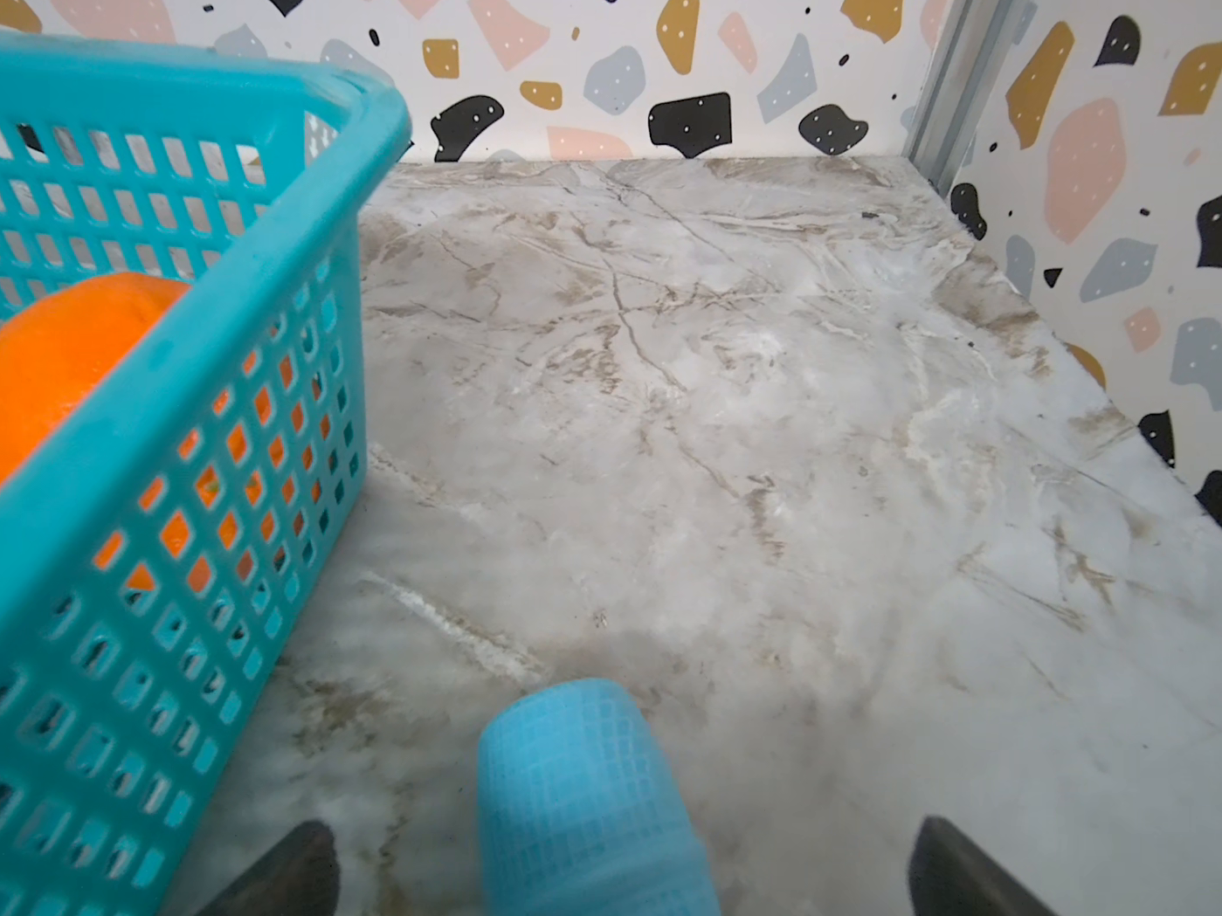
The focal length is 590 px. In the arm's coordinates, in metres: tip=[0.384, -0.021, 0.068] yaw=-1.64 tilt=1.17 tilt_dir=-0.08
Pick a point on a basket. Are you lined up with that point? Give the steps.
Basket: pixel (22, 721)
Where the gripper would land, going straight down: (620, 912)
Error right in the picture ~ -0.087 m
Error up in the picture ~ 0.010 m
Picture right, in the arm's axes = (cos(yaw), sin(yaw)) = (cos(-1.64), sin(-1.64)) = (-0.069, -0.998)
Picture up, in the arm's axes = (-sin(yaw), cos(yaw)) = (0.998, -0.069)
Move = error right * picture right + error up * picture up = -0.087 * (-0.069, -0.998) + 0.010 * (0.998, -0.069) = (0.016, 0.086) m
Target = tip + move = (0.384, -0.021) + (0.016, 0.086) = (0.400, 0.065) m
Distance to move = sqrt(0.016**2 + 0.086**2) = 0.087 m
Lined up (within 0.02 m)? 0.087 >= 0.02, so no
